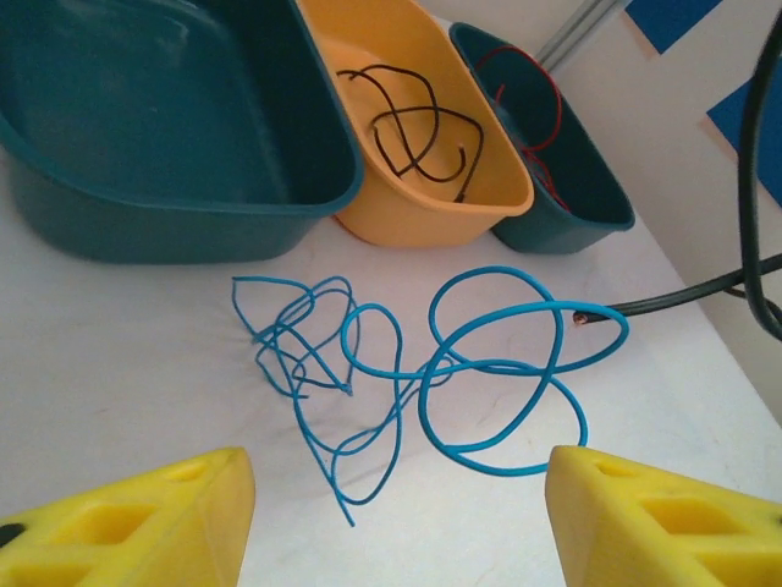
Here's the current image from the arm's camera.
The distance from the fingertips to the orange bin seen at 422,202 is 20.5 cm.
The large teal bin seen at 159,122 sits 26.7 cm from the gripper's fingertips.
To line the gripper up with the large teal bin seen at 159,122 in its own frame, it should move 13.9 cm left and 4.1 cm up.
